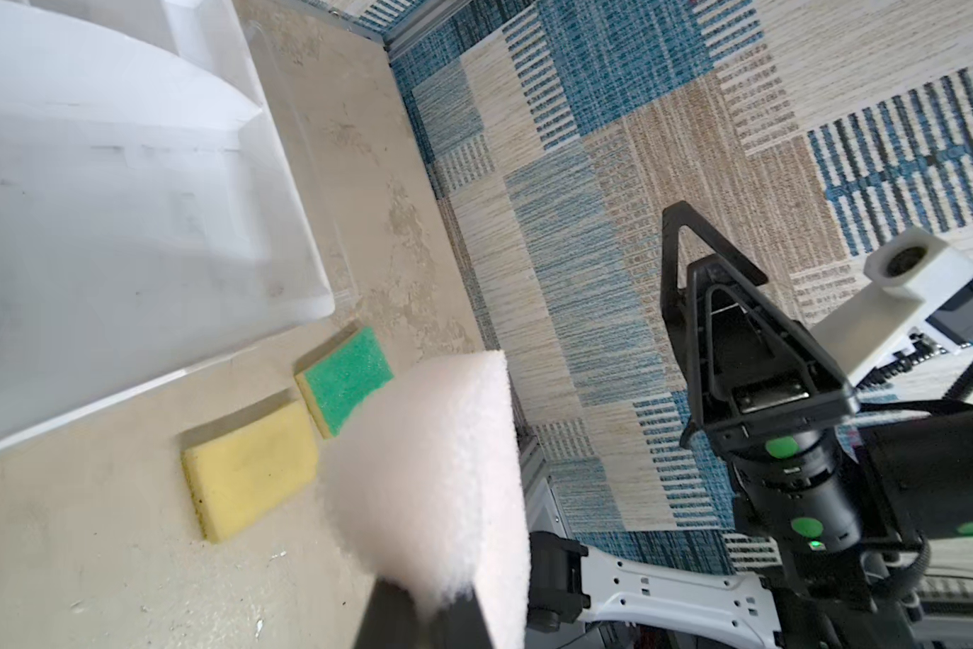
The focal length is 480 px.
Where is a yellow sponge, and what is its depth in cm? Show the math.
Position in the image: (257, 464)
Opposite edges: (193, 500), (315, 445)
Size in the image = √((315 − 193)² + (500 − 445)²) = 134 px
Actual size ≈ 10.9 cm
Depth = focal length × actual size ÷ size in the image = 480 × 10.9 ÷ 134 = 39.0 cm
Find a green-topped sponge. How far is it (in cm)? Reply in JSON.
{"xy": [351, 373], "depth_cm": 51.7}
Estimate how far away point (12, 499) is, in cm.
28.9
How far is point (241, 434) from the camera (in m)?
0.397
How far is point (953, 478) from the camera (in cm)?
25.4
